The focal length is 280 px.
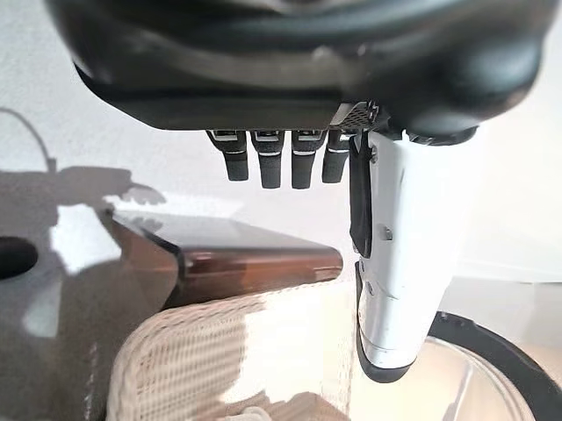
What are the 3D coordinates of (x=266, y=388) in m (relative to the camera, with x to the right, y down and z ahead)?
(-0.027, 0.227, 0.356)

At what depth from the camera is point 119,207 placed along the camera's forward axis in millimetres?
576

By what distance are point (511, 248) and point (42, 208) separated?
1.735 m

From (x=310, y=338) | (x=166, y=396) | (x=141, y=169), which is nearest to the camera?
(x=166, y=396)

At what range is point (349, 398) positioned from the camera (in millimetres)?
464

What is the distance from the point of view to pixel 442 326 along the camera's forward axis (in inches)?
21.85

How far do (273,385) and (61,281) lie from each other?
1.376 feet

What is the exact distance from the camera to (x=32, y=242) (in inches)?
19.14

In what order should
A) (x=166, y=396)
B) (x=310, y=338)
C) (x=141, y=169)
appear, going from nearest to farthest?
(x=166, y=396), (x=310, y=338), (x=141, y=169)

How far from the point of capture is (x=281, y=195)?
868 mm

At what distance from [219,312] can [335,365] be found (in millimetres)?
269

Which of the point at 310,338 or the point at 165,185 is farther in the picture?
the point at 165,185

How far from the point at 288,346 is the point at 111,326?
379mm

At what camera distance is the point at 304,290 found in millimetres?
356

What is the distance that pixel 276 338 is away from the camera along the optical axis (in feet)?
1.207

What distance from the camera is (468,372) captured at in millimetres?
546

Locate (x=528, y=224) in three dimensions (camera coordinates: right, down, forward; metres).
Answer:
(1.091, 0.076, 1.288)

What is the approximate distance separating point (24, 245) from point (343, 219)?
88.0cm

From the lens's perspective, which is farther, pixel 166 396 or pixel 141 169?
pixel 141 169

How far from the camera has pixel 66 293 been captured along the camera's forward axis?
0.510 meters

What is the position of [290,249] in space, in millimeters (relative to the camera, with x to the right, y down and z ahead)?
(3, 62, 418)

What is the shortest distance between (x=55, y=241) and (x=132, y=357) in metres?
0.400
